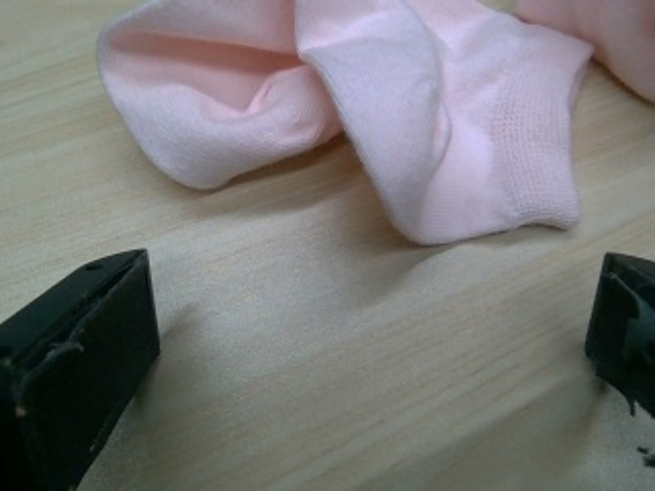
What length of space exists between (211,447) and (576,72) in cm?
13.1

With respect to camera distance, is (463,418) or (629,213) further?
(629,213)

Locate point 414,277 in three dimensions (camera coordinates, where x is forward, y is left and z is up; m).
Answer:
(0.103, -0.020, -0.007)

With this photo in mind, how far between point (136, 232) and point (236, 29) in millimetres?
54

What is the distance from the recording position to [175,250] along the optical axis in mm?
107

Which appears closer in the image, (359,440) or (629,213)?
(359,440)

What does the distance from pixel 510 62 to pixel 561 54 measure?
0.016 m

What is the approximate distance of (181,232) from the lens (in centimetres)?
10.9

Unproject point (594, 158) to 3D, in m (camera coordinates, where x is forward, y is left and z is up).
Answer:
(0.118, -0.072, 0.023)

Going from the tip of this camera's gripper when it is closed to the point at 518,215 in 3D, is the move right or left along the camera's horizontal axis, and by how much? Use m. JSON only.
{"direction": "right", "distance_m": 0.035}

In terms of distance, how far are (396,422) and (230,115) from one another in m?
0.077

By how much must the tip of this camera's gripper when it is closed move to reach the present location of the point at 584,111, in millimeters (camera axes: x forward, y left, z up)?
(11, -62, 46)

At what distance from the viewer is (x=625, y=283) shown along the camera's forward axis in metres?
0.076

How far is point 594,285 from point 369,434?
6.2 centimetres

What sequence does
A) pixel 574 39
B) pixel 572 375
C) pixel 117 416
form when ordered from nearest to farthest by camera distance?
pixel 117 416 → pixel 572 375 → pixel 574 39

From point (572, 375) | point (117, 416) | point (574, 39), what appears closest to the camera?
point (117, 416)

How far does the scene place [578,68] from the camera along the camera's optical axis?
12.2 centimetres

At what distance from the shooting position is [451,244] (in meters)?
0.107

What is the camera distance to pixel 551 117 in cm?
11.3

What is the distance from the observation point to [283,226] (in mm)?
110

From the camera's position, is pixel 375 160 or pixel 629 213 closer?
pixel 375 160

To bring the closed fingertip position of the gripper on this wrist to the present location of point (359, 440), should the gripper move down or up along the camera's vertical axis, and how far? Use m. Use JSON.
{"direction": "down", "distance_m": 0.031}

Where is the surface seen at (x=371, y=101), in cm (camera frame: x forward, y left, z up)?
(8.7, -0.9, 2.8)

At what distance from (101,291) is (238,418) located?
0.038 m

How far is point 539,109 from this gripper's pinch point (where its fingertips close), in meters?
0.062

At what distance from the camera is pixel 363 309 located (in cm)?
10.0

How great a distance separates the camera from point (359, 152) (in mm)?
84
